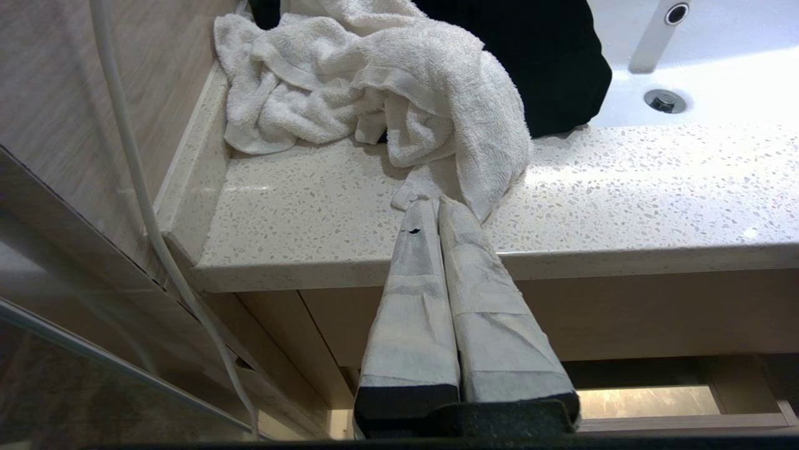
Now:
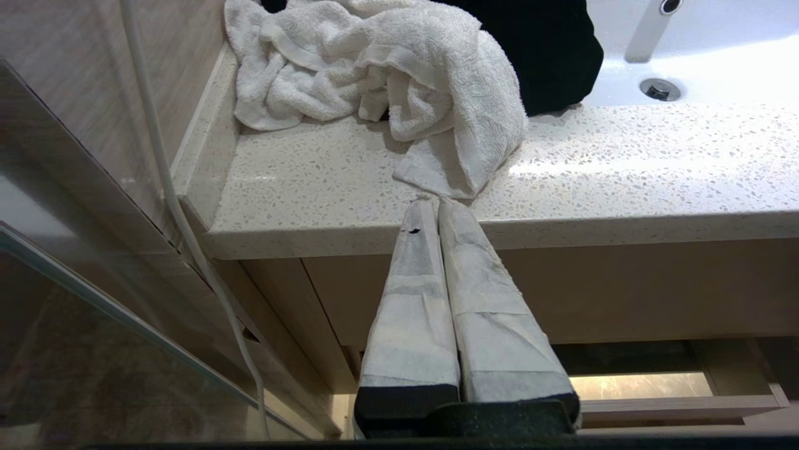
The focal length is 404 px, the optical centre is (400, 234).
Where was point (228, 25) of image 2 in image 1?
[218, 44]
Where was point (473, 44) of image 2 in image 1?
[476, 68]
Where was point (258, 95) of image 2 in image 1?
[249, 117]
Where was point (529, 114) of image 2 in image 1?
[534, 136]
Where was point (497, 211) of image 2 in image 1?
[501, 243]
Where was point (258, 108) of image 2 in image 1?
[250, 131]
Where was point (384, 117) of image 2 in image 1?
[382, 140]
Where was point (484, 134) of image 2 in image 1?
[488, 163]
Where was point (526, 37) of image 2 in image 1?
[530, 55]
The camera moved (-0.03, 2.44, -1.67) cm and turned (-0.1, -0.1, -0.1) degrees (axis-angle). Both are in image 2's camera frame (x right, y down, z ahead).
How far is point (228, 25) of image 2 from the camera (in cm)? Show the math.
In image 1: (218, 44)
Lens distortion: small
Corrected for the turn = (218, 44) rotated by (0.1, 0.1, 0.1) degrees = (219, 43)
Shift in y = 43 − 25 = 18 px
Pixels from centre = 43 − 234 = -191 px
Depth = (focal length × move down − pixels from centre × move ahead) / shift = (404 × 2.44 − (-191) × (-1.67)) / 18 = (985.76 − 318.97) / 18 = 666.79 / 18 = 37.0 cm
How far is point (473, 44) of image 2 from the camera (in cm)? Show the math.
In image 1: (476, 68)
Lens distortion: small
Corrected for the turn = (476, 68) rotated by (0.1, 0.1, 0.1) degrees = (477, 67)
Shift in y = 67 − 44 = 23 px
Pixels from centre = 67 − 234 = -167 px
Depth = (focal length × move down − pixels from centre × move ahead) / shift = (404 × 2.44 − (-167) × (-1.67)) / 23 = (985.76 − 278.89) / 23 = 706.87 / 23 = 30.7 cm
